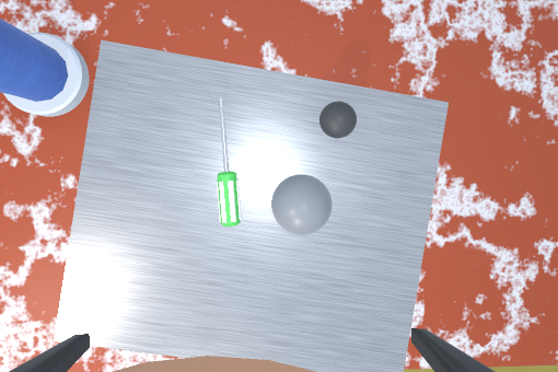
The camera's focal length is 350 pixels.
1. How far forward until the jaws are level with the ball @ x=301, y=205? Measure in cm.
The ball @ x=301, y=205: 24.7 cm.
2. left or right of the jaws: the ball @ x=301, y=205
From what I can see, right.
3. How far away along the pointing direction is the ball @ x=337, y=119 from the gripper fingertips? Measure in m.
Approx. 0.275 m.
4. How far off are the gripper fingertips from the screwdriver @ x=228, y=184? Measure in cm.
approx 29.0 cm
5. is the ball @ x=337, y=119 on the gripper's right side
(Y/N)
Y
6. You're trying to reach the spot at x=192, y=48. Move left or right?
I'd say left.
